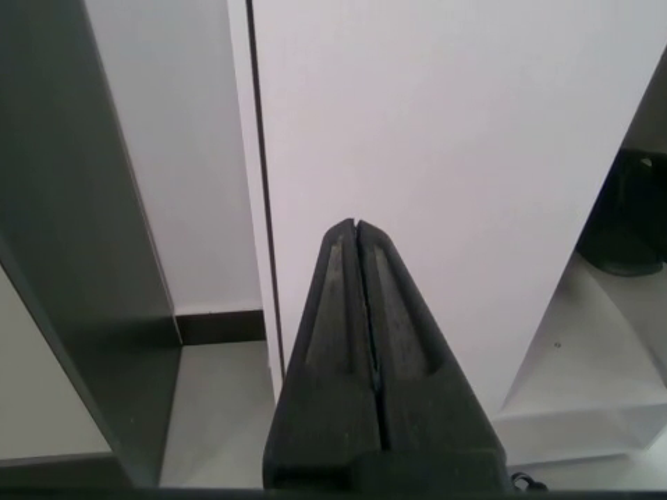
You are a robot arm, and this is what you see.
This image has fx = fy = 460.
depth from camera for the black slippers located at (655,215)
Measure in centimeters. 39.6 cm
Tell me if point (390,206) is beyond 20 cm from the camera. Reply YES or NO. YES
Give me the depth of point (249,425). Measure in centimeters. 57.6 cm
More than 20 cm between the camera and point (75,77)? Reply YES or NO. YES
